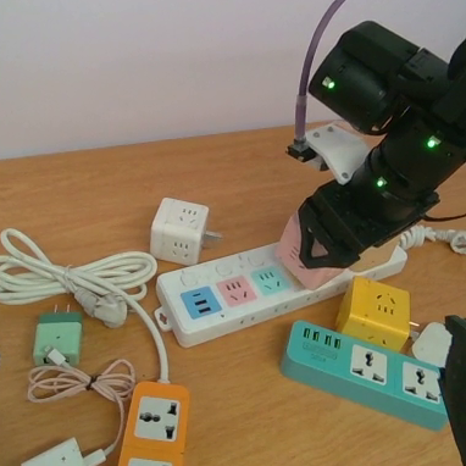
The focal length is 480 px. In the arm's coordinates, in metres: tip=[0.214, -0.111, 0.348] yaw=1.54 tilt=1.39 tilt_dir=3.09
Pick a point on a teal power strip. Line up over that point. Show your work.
Teal power strip: pixel (388, 382)
Going straight down, the gripper lands: below the image
Offset right in the image ≈ 0.203 m
Offset up in the image ≈ 0.186 m
Image right, in the arm's axes = (cos(yaw), sin(yaw)) = (cos(1.54), sin(1.54)) = (0.031, 1.000)
Image up, in the arm's axes = (-sin(yaw), cos(yaw)) = (-1.000, 0.031)
Move = offset right × image right + offset up × image up = 0.203 × (0.031, 1.000) + 0.186 × (-1.000, 0.031) = (-0.180, 0.209) m
Goal = tip + move = (0.214, -0.111) + (-0.180, 0.209) = (0.034, 0.098) m
Length of the move = √((-0.180)² + 0.209²) = 0.276 m
Lined up before moving (within 0.02 m)? 0.276 ≥ 0.02, so no
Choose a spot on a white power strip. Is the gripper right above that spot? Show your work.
White power strip: pixel (214, 299)
Going straight down, the gripper lands: below the image
Offset right in the image ≈ 0.038 m
Offset up in the image ≈ 0.264 m
Image right, in the arm's axes = (cos(yaw), sin(yaw)) = (cos(1.54), sin(1.54)) = (0.031, 1.000)
Image up, in the arm's axes = (-sin(yaw), cos(yaw)) = (-1.000, 0.031)
Move = offset right × image right + offset up × image up = 0.038 × (0.031, 1.000) + 0.264 × (-1.000, 0.031) = (-0.263, 0.046) m
Goal = tip + move = (0.214, -0.111) + (-0.263, 0.046) = (-0.049, -0.065) m
Length of the move = √((-0.263)² + 0.046²) = 0.267 m
Lined up (within 0.02 m)? 0.267 ≥ 0.02, so no
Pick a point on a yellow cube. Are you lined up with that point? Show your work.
Yellow cube: pixel (375, 315)
Going straight down, the gripper lands: below the image
Offset right in the image ≈ 0.194 m
Offset up in the image ≈ 0.239 m
Image right, in the arm's axes = (cos(yaw), sin(yaw)) = (cos(1.54), sin(1.54)) = (0.031, 1.000)
Image up, in the arm's axes = (-sin(yaw), cos(yaw)) = (-1.000, 0.031)
Move = offset right × image right + offset up × image up = 0.194 × (0.031, 1.000) + 0.239 × (-1.000, 0.031) = (-0.233, 0.201) m
Goal = tip + move = (0.214, -0.111) + (-0.233, 0.201) = (-0.019, 0.090) m
Length of the move = √((-0.233)² + 0.201²) = 0.308 m
Lined up (within 0.02 m)? 0.308 ≥ 0.02, so no
